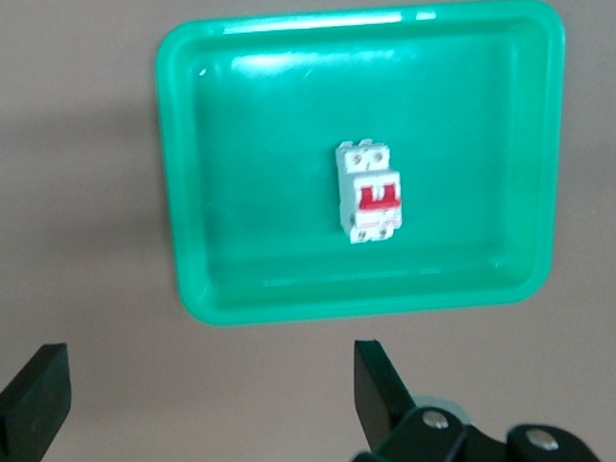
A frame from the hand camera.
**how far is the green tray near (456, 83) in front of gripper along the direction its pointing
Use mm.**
267

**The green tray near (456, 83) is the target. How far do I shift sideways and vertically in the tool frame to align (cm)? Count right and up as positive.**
(19.8, 10.8)

